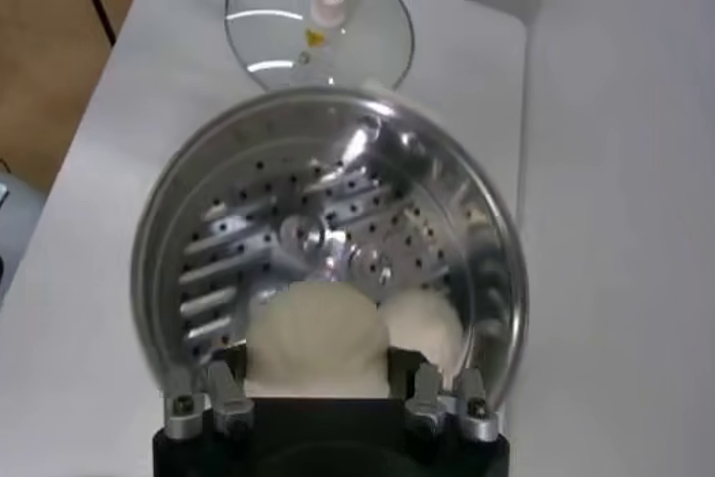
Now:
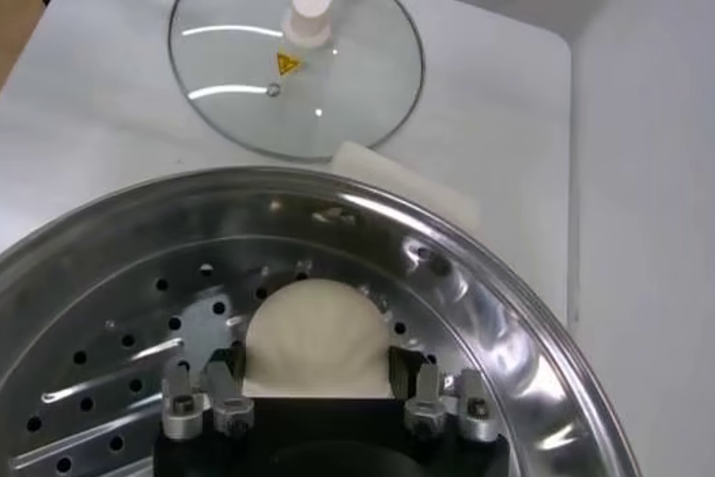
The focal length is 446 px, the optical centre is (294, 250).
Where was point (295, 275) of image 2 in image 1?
[334, 167]
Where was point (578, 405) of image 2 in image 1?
[490, 206]
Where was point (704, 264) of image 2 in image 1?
[593, 167]
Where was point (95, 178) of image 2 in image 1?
[181, 120]
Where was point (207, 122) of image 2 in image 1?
[257, 82]
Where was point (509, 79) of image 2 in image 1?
[478, 51]
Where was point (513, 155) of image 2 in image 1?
[480, 108]
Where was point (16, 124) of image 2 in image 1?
[123, 82]
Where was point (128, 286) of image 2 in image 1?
[242, 163]
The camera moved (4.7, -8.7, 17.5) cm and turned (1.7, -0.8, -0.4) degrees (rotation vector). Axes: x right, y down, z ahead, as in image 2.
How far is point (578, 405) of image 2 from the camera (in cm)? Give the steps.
Same point in image 1: (490, 206)
Lens distortion: small
Corrected for the turn = (490, 206) rotated by (-1.7, 0.8, 0.4) degrees = (497, 220)
Shift in y = 220 − 405 = -185 px
Pixels from centre = 220 − 250 = -30 px
Depth = (focal length × move down − pixels from centre × move ahead) / shift = (446 × (-8.7) − (-30) × 17.5) / (-185) = (-3880.2 − (-525)) / (-185) = -3355.2 / (-185) = 18.1 cm
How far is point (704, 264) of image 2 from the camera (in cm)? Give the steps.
Same point in image 1: (593, 167)
Lens distortion: small
Corrected for the turn = (593, 167) rotated by (-1.7, 0.8, 0.4) degrees = (601, 182)
Shift in x = 601 − 704 = -103 px
Pixels from centre = 601 − 294 = 307 px
Depth = (focal length × move right − pixels from centre × move ahead) / shift = (446 × 4.7 − 307 × 17.5) / (-103) = (2096.2 − 5372.5) / (-103) = -3276.3 / (-103) = 31.8 cm
